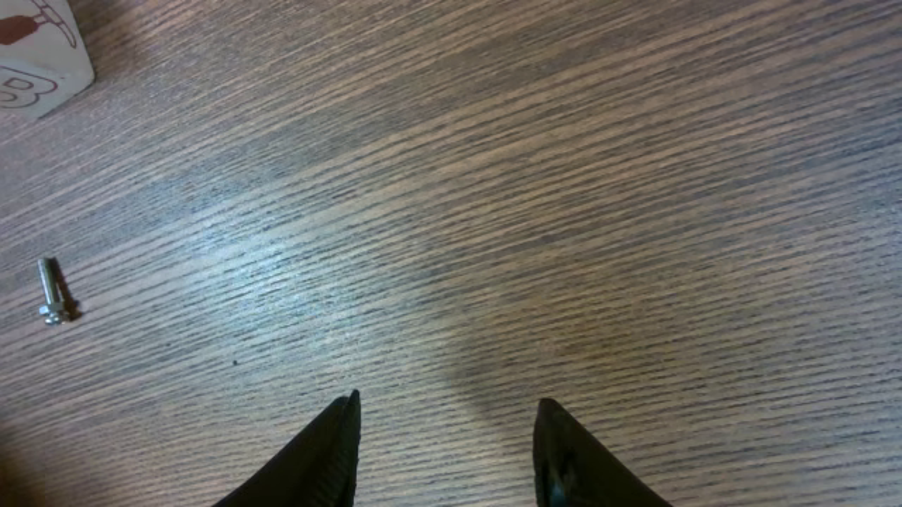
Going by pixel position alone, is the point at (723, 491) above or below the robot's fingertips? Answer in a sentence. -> In the shot, the point at (723, 491) is below the robot's fingertips.
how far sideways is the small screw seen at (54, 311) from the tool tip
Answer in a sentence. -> That's 13.1 cm to the left.
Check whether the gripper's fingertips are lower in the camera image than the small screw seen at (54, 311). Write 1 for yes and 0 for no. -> 1.
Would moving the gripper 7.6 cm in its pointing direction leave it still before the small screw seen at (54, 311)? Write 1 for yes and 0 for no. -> 0
